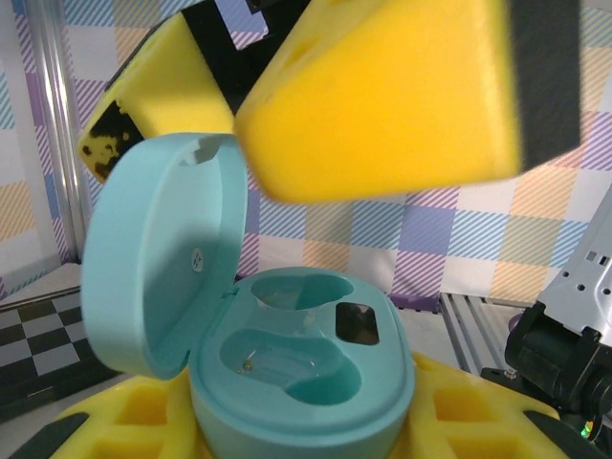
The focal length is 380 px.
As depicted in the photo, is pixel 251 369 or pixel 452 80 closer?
pixel 452 80

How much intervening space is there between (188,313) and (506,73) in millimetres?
69

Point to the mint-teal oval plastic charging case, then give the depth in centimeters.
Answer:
(306, 382), 6.5 centimeters

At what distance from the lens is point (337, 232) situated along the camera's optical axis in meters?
0.701

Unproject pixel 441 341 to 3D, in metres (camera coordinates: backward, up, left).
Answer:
(-0.562, -0.167, -0.211)

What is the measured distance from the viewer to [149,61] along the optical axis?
12.1 cm

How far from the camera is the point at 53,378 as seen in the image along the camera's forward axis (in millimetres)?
401

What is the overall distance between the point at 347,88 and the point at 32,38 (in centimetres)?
80.8

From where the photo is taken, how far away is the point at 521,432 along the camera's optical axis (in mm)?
56

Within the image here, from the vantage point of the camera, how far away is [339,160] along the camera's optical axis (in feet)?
0.162

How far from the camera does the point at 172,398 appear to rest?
6.5 centimetres

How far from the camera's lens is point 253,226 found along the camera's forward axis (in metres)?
0.723

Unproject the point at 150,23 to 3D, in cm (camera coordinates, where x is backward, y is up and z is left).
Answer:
(-62.9, 35.1, 25.4)

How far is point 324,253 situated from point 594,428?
1.505 feet

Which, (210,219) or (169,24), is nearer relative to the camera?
(210,219)

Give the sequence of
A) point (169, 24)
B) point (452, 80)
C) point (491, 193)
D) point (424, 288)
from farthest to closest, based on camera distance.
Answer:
point (424, 288), point (491, 193), point (169, 24), point (452, 80)

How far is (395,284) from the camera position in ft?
2.347

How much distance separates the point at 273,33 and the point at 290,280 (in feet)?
0.350
